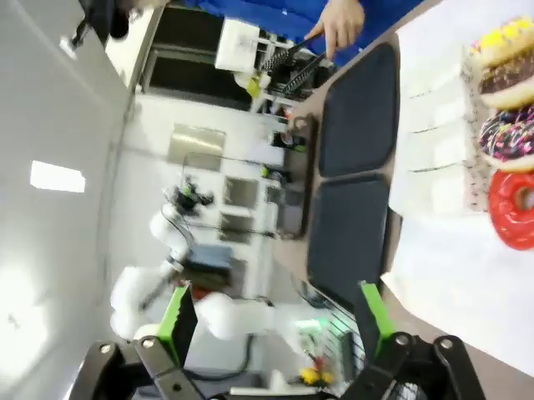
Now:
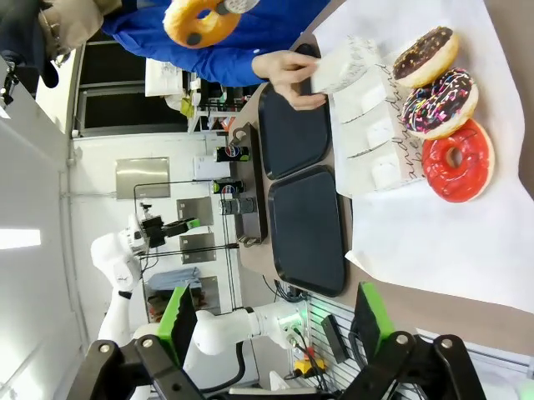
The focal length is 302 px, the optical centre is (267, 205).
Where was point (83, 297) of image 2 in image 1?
[111, 249]
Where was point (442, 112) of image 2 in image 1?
[528, 144]
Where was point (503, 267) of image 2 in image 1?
out of view
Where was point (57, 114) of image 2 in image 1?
[124, 67]
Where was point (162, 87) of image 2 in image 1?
[233, 63]
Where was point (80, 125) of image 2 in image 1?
[145, 82]
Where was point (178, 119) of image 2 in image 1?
[242, 97]
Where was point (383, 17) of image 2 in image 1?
[474, 28]
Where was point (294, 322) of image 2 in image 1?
[312, 328]
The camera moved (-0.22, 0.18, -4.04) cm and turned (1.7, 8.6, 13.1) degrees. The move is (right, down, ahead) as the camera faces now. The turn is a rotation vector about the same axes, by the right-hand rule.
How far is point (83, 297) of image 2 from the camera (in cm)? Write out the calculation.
In image 1: (111, 249)
Lens distortion: too large to triangulate
Estimated depth ≈ 368.8 cm
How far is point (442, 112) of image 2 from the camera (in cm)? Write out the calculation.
In image 1: (528, 144)
Lens distortion: too large to triangulate
Estimated depth ≈ 24.5 cm
